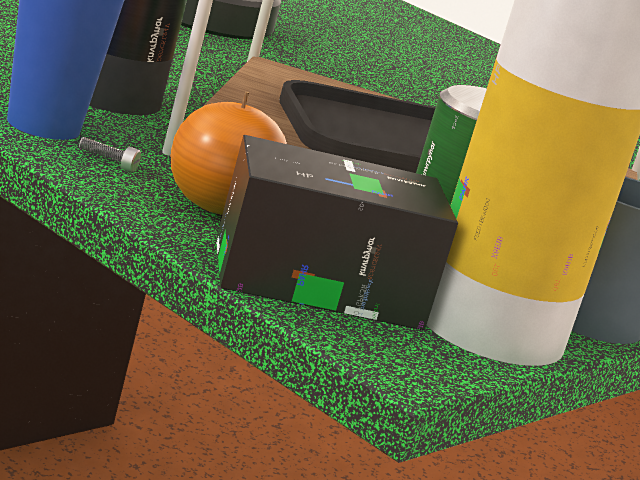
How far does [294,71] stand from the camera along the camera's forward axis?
52.97 inches

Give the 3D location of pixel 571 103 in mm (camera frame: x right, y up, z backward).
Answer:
(133, 72, -866)

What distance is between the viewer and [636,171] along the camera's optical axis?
52.53 inches

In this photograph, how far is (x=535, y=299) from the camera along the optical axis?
2.971 ft

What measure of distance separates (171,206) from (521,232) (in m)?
0.233

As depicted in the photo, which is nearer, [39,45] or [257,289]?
[257,289]

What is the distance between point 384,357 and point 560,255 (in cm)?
11.3

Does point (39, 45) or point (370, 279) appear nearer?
point (370, 279)

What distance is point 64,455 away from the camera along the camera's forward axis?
2599 millimetres

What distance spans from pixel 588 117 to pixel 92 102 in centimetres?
41.6

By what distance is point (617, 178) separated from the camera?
35.36 inches

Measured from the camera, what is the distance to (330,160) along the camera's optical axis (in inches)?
37.41

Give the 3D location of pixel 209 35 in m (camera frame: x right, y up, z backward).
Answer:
(-0.096, 0.178, -1.432)

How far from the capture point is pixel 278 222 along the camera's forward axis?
2.944 ft

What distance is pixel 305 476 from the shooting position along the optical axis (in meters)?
2.744

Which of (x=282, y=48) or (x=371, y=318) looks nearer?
(x=371, y=318)

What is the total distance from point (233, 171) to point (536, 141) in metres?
0.198
